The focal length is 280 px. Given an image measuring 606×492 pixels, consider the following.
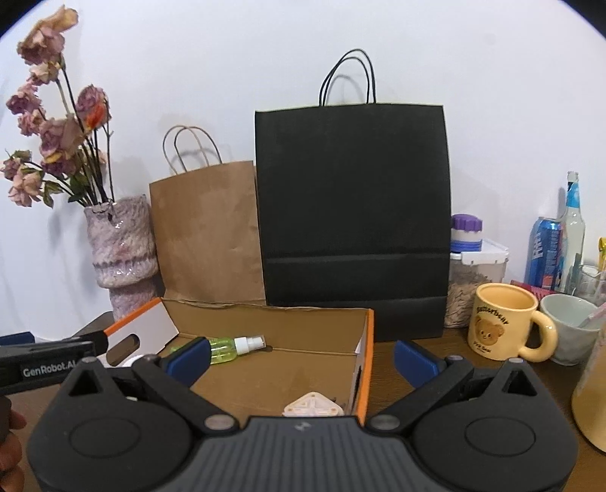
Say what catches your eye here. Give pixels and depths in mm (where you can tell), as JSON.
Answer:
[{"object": "grey cup", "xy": [568, 329]}, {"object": "yellow bear mug", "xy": [504, 326], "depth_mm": 282}, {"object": "black paper bag", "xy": [352, 216], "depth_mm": 347}]

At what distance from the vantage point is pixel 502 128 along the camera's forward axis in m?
0.367

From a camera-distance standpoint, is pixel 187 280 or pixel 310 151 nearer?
pixel 310 151

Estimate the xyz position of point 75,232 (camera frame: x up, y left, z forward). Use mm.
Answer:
(104, 571, 529)

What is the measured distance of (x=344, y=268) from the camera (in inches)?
14.45

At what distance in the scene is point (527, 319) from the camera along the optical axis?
26.9 centimetres

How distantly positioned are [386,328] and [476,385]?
1.029 ft

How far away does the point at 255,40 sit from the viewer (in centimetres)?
36.6

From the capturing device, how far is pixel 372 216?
0.344 meters

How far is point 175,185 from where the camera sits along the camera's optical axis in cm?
42.0

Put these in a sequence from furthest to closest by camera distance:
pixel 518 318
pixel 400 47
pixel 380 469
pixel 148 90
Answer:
pixel 148 90
pixel 400 47
pixel 518 318
pixel 380 469

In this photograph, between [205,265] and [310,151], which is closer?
[310,151]

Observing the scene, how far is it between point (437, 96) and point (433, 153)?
17.5 centimetres

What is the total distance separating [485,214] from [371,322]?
1.079 ft

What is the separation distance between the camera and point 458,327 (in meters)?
0.387

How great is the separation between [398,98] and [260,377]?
0.472 metres

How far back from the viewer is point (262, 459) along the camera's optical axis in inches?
1.78

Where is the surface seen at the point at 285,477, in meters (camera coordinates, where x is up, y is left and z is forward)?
(-0.036, 0.003, 0.040)
